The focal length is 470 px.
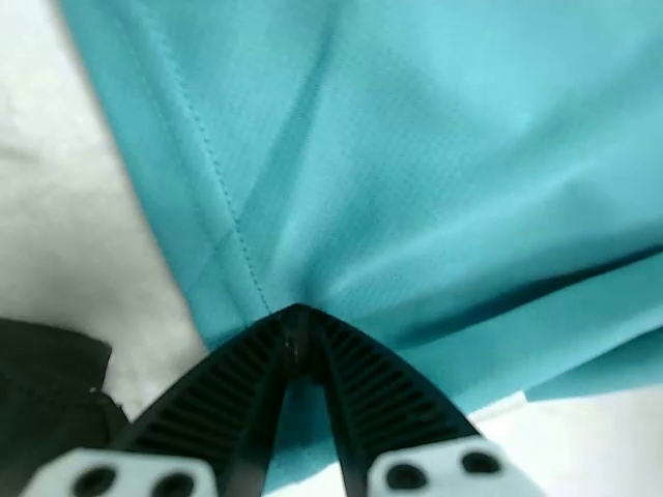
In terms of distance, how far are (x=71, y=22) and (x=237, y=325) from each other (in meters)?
0.073

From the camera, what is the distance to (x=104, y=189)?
4.03 inches

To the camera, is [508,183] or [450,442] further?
[508,183]

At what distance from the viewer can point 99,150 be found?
9.9 cm

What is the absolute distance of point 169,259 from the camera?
0.352ft

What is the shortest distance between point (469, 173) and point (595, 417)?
0.089 m

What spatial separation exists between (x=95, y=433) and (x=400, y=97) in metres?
0.101

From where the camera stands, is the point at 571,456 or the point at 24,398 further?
the point at 571,456

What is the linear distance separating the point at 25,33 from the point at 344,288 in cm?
8.6

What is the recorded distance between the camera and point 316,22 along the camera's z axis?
93mm

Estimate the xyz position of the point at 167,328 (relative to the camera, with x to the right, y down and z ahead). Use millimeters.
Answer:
(-42, 21, 119)

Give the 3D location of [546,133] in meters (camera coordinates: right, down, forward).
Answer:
(0.051, -0.027, 0.112)

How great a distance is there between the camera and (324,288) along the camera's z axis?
0.118m

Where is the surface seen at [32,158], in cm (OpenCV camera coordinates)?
(-6.3, -1.9, 9.9)

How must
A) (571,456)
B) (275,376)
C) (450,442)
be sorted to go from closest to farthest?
1. (450,442)
2. (275,376)
3. (571,456)

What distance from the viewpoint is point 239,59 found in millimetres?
94

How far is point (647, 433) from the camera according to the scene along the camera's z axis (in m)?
0.143

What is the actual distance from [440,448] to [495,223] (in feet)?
0.220

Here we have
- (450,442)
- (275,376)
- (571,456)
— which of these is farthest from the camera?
(571,456)

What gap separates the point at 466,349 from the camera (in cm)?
12.7

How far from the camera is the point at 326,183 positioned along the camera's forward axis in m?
0.108

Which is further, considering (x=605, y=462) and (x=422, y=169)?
(x=605, y=462)
